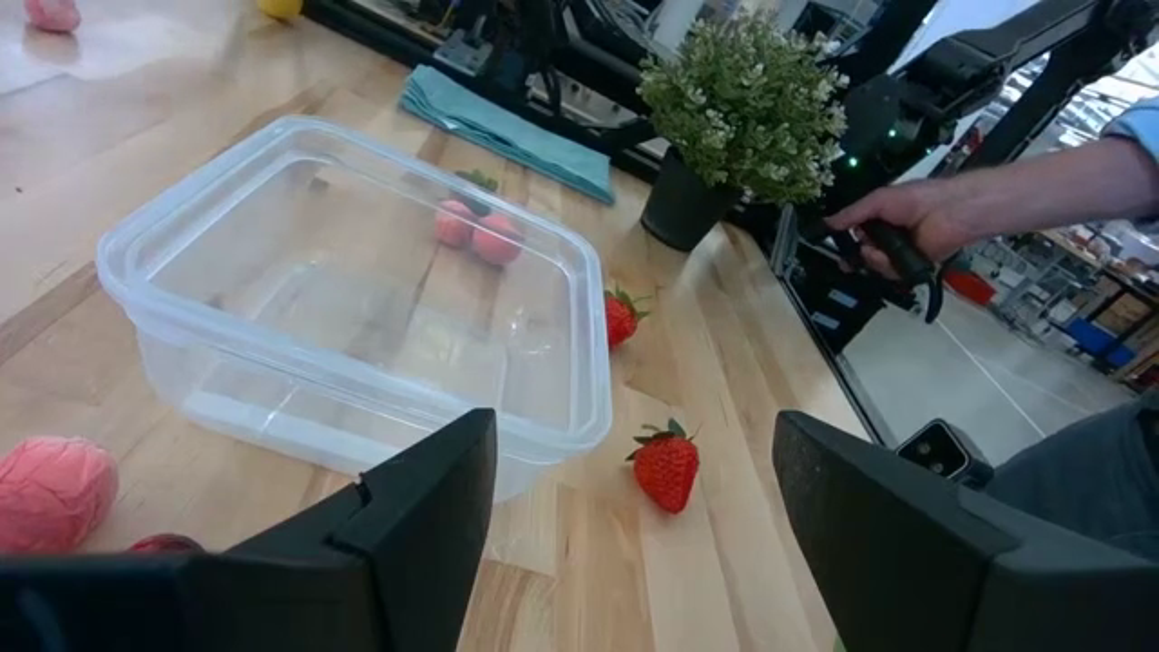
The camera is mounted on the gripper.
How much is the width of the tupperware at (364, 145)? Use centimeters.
17.5 centimeters.
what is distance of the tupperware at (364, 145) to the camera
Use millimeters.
310 millimeters.
